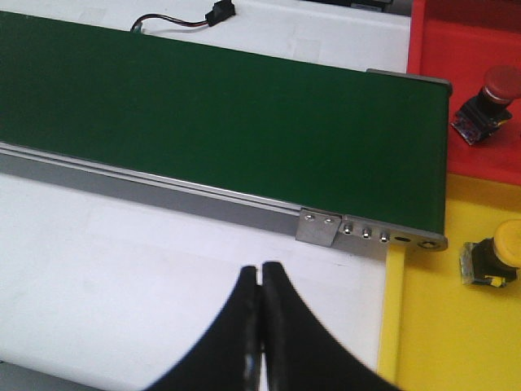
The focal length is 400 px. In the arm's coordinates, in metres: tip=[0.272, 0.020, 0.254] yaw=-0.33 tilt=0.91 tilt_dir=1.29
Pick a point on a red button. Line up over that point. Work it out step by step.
Red button: pixel (501, 77)
Where the gripper would land: (287, 380)
Gap right in the image ≈ 0.208 m
Gap up in the image ≈ 0.232 m
Image right, in the arm's axes = (cos(yaw), sin(yaw)) = (cos(-0.33), sin(-0.33)) = (0.946, -0.324)
Image up, in the arm's axes = (-sin(yaw), cos(yaw)) = (0.324, 0.946)
Move = gap right * image right + gap up * image up = 0.208 * (0.946, -0.324) + 0.232 * (0.324, 0.946) = (0.272, 0.152) m
Goal = tip + move = (0.272, 0.020) + (0.272, 0.152) = (0.544, 0.172) m
Distance to move = sqrt(0.272^2 + 0.152^2) = 0.312 m
Lined up to begin with (within 0.02 m)? 0.312 >= 0.02, so no
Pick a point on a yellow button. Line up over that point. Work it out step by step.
Yellow button: pixel (507, 236)
Where the gripper would land: (287, 380)
Gap right in the image ≈ 0.169 m
Gap up in the image ≈ 0.084 m
Image right, in the arm's axes = (cos(yaw), sin(yaw)) = (cos(-0.33), sin(-0.33)) = (0.946, -0.324)
Image up, in the arm's axes = (-sin(yaw), cos(yaw)) = (0.324, 0.946)
Move = gap right * image right + gap up * image up = 0.169 * (0.946, -0.324) + 0.084 * (0.324, 0.946) = (0.187, 0.025) m
Goal = tip + move = (0.272, 0.020) + (0.187, 0.025) = (0.459, 0.045) m
Distance to move = sqrt(0.187^2 + 0.025^2) = 0.189 m
Lined up to begin with (within 0.02 m)? 0.189 >= 0.02, so no
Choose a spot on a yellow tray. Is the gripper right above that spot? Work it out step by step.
Yellow tray: pixel (451, 336)
Where the gripper would land: (287, 380)
Gap right in the image ≈ 0.136 m
Gap up in the image ≈ 0.030 m
Image right, in the arm's axes = (cos(yaw), sin(yaw)) = (cos(-0.33), sin(-0.33)) = (0.946, -0.324)
Image up, in the arm's axes = (-sin(yaw), cos(yaw)) = (0.324, 0.946)
Move = gap right * image right + gap up * image up = 0.136 * (0.946, -0.324) + 0.030 * (0.324, 0.946) = (0.138, -0.016) m
Goal = tip + move = (0.272, 0.020) + (0.138, -0.016) = (0.410, 0.004) m
Distance to move = sqrt(0.138^2 + (-0.016)^2) = 0.139 m
Lined up (within 0.02 m)? 0.139 >= 0.02, so no
